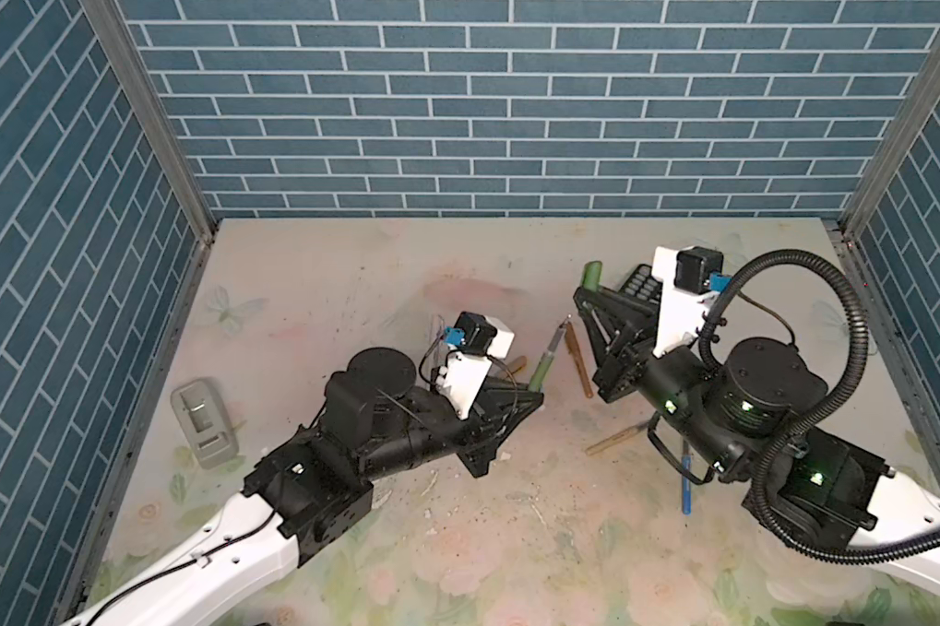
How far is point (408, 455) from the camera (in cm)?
60.1
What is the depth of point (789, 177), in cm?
119.6
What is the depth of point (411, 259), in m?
1.19
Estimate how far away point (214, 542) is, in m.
0.49
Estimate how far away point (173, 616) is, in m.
0.45
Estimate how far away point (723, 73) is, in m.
1.04
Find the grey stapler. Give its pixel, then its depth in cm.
(199, 406), 96.9 cm
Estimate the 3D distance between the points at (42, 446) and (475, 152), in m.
0.74
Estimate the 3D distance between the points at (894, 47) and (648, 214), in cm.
45.9
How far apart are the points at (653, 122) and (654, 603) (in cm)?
70.9
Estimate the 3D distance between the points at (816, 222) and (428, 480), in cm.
85.1
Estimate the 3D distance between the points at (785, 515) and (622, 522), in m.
0.42
